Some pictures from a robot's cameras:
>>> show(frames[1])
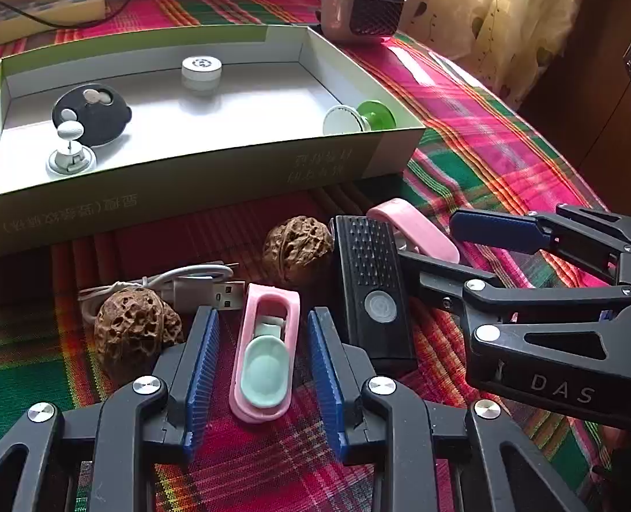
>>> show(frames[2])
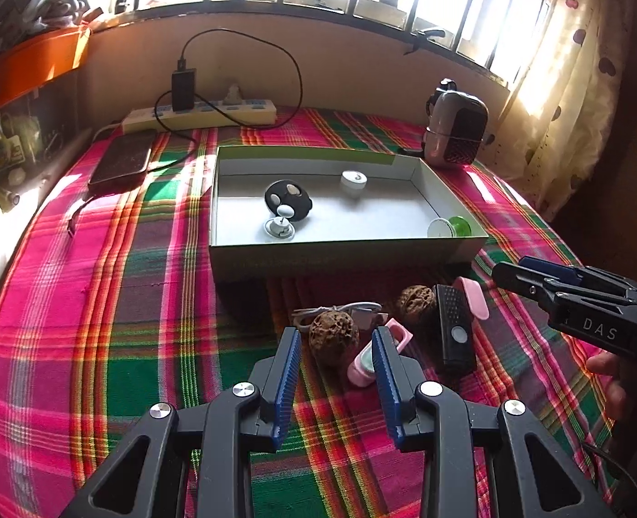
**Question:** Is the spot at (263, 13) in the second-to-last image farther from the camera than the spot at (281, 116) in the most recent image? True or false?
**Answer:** False

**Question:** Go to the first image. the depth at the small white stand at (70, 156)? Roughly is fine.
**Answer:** Roughly 126 mm

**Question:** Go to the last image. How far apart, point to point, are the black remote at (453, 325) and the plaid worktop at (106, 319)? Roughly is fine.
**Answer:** Roughly 236 mm

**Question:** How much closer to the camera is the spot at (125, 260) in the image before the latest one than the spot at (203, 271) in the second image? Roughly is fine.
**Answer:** 63 mm

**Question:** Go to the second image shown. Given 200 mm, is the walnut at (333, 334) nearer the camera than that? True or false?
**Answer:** True

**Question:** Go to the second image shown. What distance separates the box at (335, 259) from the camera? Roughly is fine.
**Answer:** Roughly 197 mm

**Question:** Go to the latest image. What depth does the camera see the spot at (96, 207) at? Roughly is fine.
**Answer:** Roughly 216 mm

